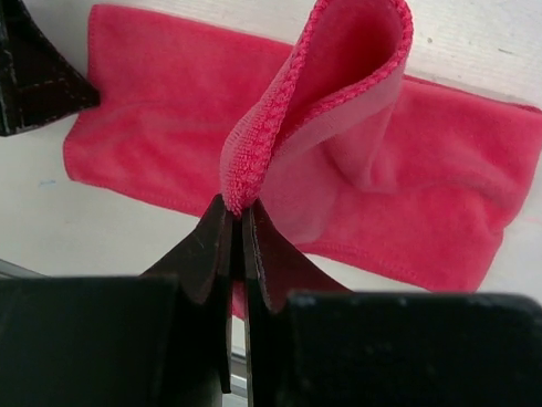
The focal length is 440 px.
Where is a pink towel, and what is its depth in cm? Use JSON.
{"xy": [392, 174], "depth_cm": 30.0}
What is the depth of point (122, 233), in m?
0.350
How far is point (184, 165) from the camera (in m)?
0.325
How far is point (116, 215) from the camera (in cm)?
34.8
